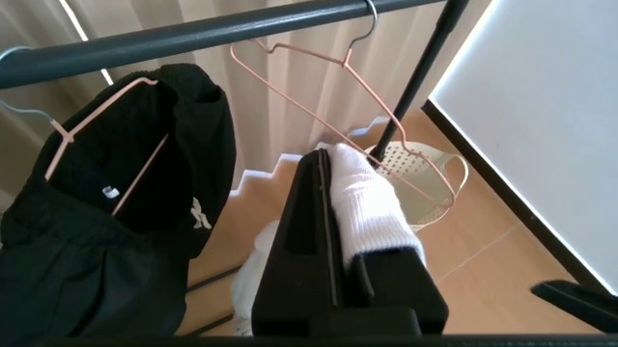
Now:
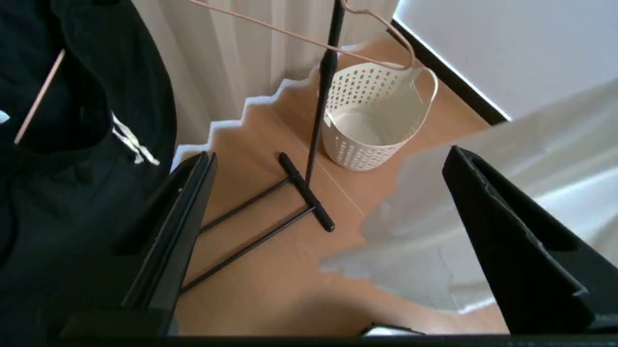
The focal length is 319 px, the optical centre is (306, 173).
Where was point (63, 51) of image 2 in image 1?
[167, 135]
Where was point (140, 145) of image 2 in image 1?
[201, 212]
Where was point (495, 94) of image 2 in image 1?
[523, 186]
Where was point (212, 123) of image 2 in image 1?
[245, 171]
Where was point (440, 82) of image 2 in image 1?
[468, 164]
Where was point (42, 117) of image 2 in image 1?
[137, 190]
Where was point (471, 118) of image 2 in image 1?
[496, 204]
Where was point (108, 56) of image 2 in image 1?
[197, 140]
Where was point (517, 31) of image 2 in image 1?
[548, 132]
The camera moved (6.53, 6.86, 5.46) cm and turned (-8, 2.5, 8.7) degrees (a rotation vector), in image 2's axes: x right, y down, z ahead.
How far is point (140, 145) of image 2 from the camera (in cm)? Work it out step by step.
Same point in image 1: (201, 212)
Lens distortion: small
With the camera's turn undone = (201, 212) rotated by (8, -2.5, -8.7) degrees = (190, 184)
Shift in x = 190 - 140 = 50 px
Pixels from centre = 190 - 306 = -116 px
Depth = (focal length × move right - pixels from centre × move ahead) / shift = (319 × 6.53 - (-116) × 5.46) / 50 = (2083.07 - (-633.36)) / 50 = 2716.43 / 50 = 54.3 cm
